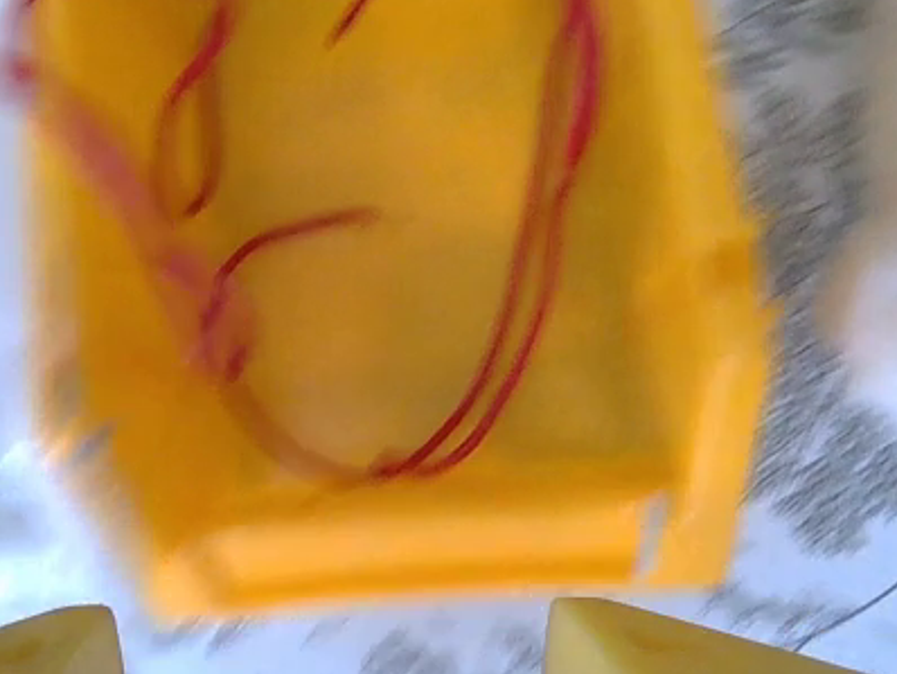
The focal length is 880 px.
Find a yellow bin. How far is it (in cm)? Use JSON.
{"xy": [361, 546], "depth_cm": 18.0}
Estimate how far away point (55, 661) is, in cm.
7.7
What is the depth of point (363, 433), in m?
0.220
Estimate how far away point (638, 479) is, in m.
0.174
